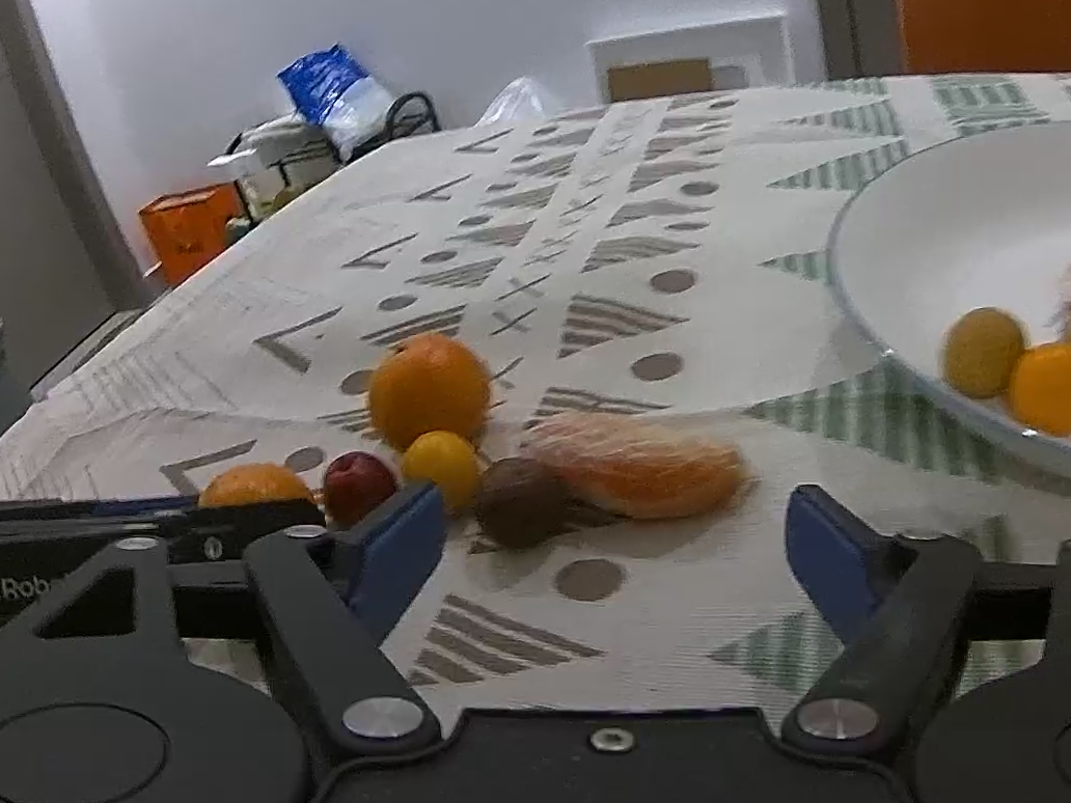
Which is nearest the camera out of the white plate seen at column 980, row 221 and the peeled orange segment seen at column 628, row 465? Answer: the peeled orange segment
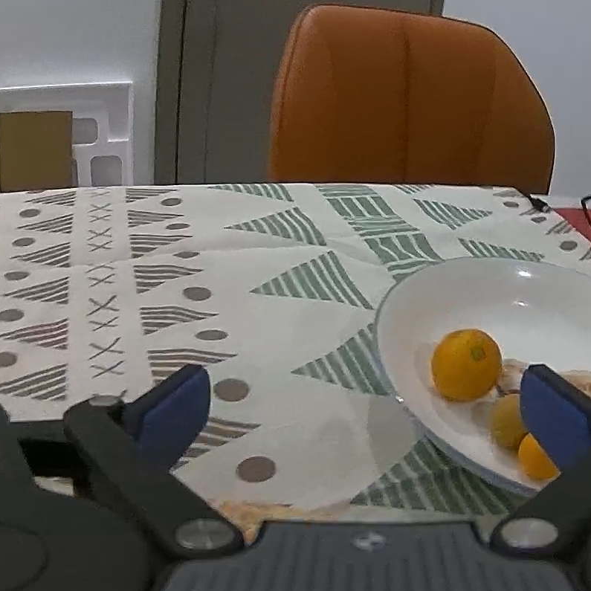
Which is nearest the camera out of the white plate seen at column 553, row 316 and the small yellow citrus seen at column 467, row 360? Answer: the small yellow citrus
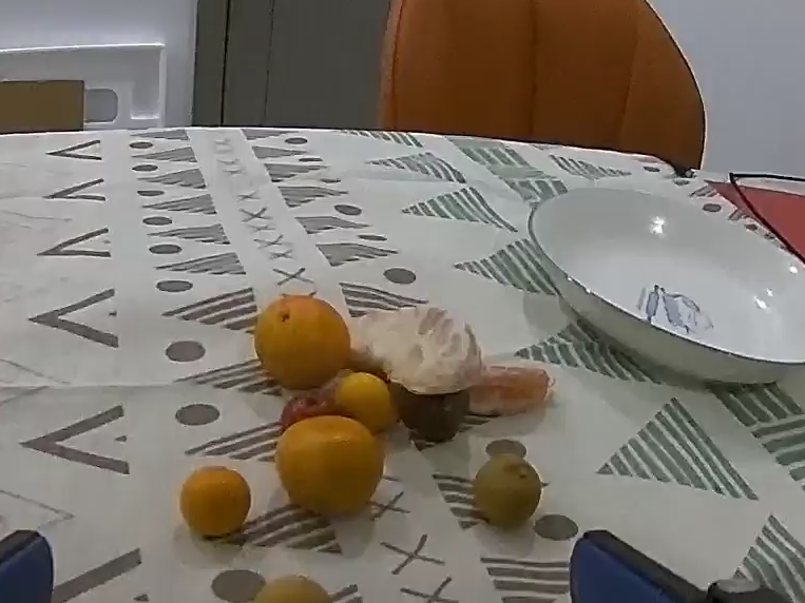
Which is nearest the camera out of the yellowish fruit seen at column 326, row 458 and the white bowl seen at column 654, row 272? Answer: the yellowish fruit
